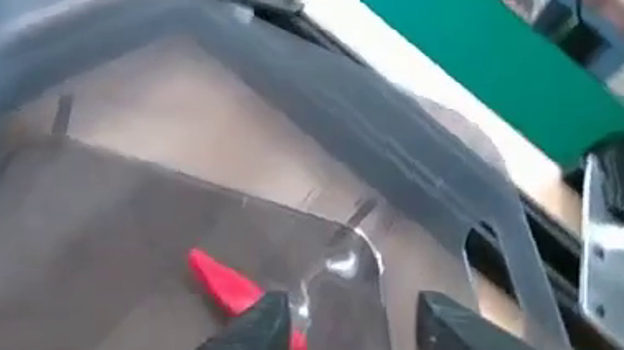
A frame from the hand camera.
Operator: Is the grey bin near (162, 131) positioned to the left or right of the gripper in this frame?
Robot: left
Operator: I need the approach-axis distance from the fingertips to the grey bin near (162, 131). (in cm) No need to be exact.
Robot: around 16 cm
